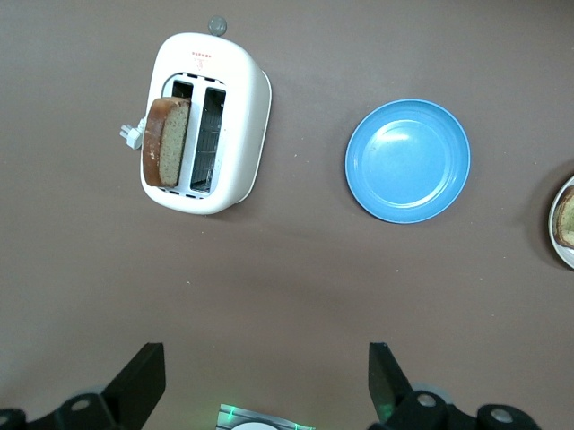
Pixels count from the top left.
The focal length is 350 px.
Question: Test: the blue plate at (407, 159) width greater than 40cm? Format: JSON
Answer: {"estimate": false}

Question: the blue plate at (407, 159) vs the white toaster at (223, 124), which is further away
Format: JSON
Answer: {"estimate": "blue plate"}

